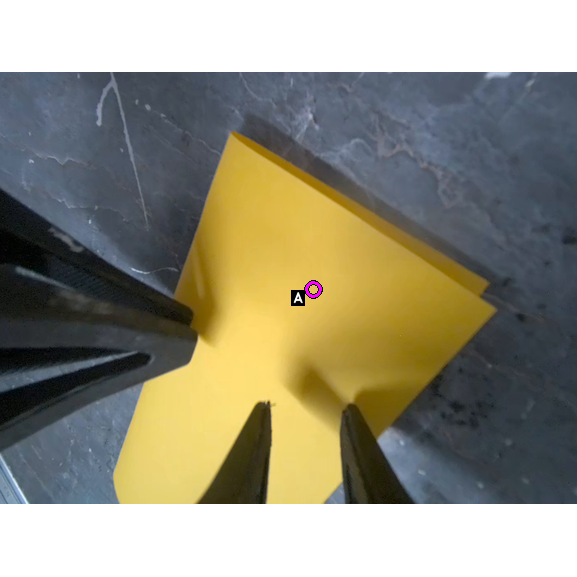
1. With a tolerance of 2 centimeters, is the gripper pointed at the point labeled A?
no
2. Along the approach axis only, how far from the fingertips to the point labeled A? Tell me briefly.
The point labeled A: 1.9 centimeters.
